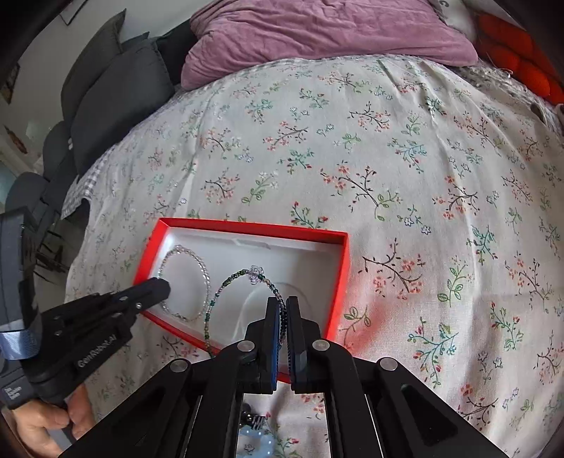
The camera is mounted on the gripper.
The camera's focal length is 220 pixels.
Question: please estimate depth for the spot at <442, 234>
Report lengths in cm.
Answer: Approximately 15.3 cm

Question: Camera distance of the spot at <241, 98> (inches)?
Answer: Approximately 11.5 in

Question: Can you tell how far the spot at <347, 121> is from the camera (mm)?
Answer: Approximately 232 mm

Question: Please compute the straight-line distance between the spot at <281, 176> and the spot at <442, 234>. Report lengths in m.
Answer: Approximately 0.173 m

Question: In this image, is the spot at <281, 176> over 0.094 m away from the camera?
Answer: Yes

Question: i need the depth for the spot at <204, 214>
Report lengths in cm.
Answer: Approximately 24.6 cm

